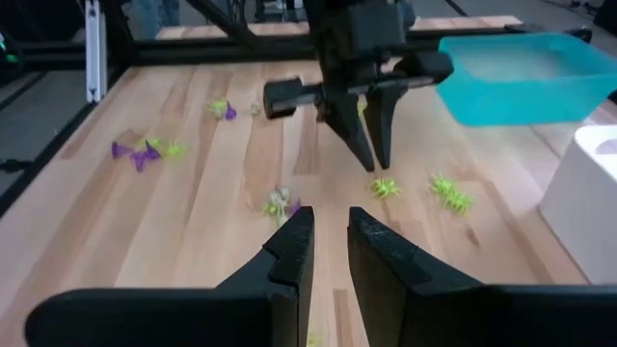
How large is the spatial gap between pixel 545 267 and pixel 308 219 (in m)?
0.26

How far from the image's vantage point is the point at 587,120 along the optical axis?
0.39m

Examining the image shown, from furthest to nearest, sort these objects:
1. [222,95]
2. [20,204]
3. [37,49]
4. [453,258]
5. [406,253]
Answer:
[37,49] → [222,95] → [20,204] → [453,258] → [406,253]

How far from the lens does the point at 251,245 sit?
10.84 inches

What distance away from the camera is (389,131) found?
30.3 cm

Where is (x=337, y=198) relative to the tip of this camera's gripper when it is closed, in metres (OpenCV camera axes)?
(0.020, 0.008, 0.203)

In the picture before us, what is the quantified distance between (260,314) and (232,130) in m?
0.38

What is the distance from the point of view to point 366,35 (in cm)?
24.5

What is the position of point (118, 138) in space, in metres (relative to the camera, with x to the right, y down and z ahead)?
(-0.237, -0.042, 0.392)

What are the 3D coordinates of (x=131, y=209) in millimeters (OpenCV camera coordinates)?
(-172, 37, 307)

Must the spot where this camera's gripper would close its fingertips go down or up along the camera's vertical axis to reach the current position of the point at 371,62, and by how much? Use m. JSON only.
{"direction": "up", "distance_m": 0.116}

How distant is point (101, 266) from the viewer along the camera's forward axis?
262mm

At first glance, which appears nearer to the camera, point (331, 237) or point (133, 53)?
point (331, 237)

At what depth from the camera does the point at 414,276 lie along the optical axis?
63 mm

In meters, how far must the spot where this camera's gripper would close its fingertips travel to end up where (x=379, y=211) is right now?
0.20

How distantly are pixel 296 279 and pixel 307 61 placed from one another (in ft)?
1.72

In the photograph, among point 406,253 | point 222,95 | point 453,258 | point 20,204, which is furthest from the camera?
point 222,95

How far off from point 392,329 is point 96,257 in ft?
0.94

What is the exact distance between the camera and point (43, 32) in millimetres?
2530

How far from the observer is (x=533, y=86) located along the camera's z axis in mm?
351

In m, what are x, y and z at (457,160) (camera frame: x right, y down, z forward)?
(0.168, -0.013, 0.349)

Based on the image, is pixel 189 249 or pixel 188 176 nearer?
pixel 189 249

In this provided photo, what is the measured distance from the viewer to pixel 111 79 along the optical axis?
0.50 m

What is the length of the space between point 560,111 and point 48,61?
0.78 m

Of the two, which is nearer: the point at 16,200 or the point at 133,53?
the point at 16,200

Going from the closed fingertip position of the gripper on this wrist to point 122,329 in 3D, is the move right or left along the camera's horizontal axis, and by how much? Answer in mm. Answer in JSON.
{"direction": "left", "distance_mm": 31}

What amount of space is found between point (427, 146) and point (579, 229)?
16.2 centimetres
